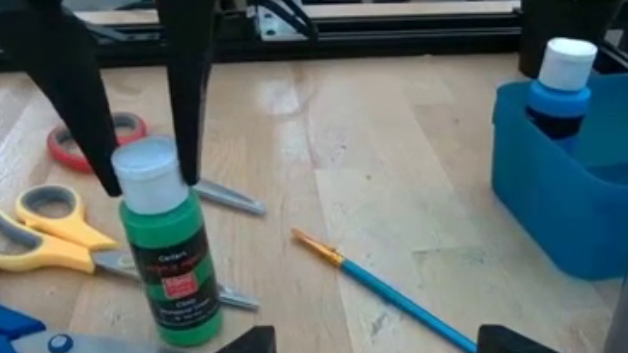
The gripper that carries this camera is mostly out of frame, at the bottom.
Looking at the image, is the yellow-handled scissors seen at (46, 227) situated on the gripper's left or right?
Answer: Left.
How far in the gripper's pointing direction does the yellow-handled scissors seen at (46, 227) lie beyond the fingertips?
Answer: 0.214 meters.
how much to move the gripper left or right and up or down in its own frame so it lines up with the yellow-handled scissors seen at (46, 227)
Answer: 0.174 meters left and 0.044 meters down.
